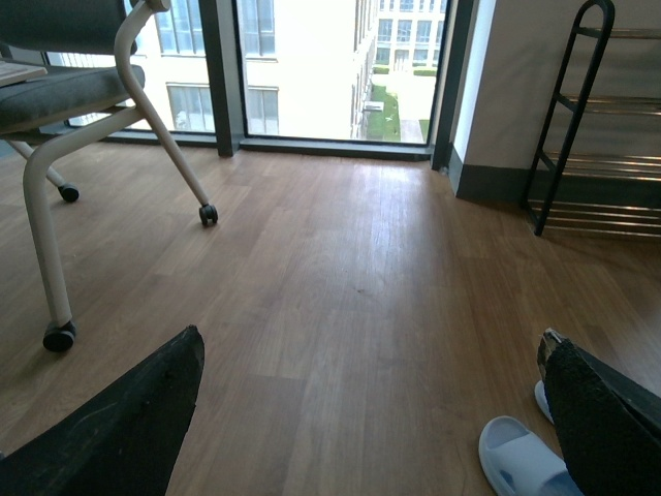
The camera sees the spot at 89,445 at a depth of 62 mm.
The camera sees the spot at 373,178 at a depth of 1450 mm.
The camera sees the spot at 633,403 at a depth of 72 mm.
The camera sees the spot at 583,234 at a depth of 1108 mm.
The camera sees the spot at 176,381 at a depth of 84 mm.
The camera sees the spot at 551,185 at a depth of 1078 mm.
